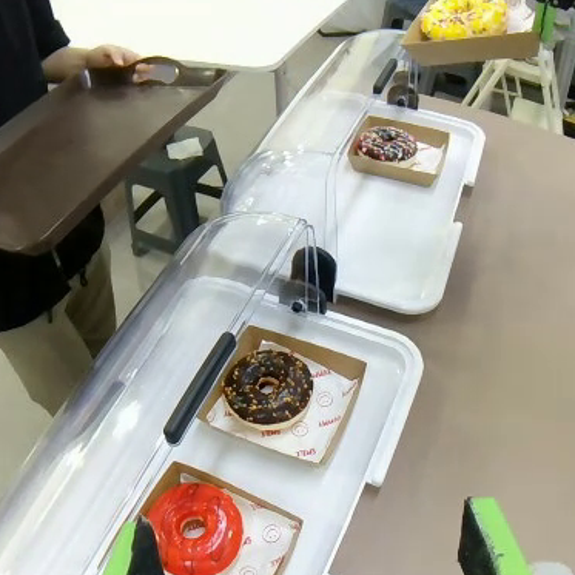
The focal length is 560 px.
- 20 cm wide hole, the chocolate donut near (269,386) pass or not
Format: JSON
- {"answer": true}
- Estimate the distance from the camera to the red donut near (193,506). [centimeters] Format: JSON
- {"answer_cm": 51.4}
